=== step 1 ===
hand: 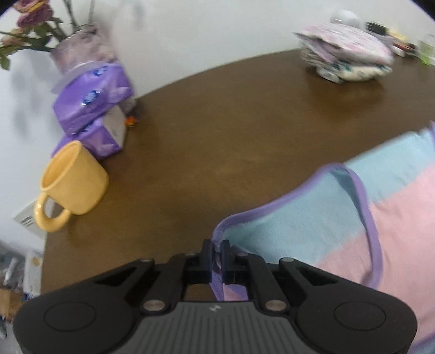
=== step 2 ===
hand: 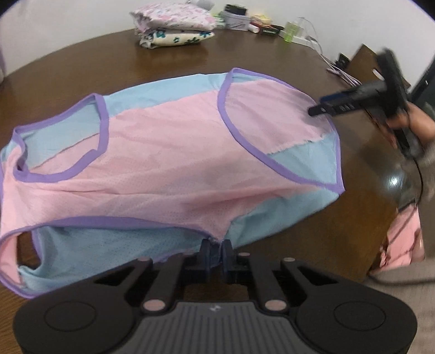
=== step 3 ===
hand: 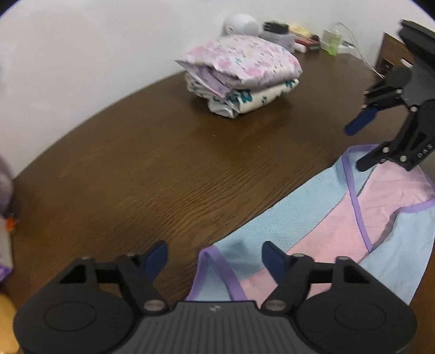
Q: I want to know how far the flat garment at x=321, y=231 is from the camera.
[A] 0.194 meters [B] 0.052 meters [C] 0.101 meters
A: [A]
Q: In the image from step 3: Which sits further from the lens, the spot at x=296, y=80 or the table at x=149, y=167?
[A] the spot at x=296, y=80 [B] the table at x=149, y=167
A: [A]
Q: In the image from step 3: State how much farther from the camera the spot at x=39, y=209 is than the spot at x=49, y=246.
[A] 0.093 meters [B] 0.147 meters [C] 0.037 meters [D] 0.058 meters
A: [C]
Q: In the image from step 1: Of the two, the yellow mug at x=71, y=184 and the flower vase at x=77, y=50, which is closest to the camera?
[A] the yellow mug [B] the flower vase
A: [A]
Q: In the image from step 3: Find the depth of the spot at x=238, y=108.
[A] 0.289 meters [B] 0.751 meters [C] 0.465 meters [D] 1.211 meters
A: [A]
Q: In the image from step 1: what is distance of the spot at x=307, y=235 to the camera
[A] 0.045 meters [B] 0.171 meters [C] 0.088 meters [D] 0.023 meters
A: [B]
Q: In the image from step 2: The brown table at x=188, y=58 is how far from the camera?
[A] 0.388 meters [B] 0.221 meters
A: [A]
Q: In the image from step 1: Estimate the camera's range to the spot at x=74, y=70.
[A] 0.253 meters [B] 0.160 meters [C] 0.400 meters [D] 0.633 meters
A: [A]
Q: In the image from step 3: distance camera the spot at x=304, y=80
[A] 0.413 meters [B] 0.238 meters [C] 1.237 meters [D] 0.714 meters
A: [A]
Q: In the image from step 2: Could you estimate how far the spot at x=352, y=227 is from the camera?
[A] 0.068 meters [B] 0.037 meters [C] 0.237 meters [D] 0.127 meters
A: [C]
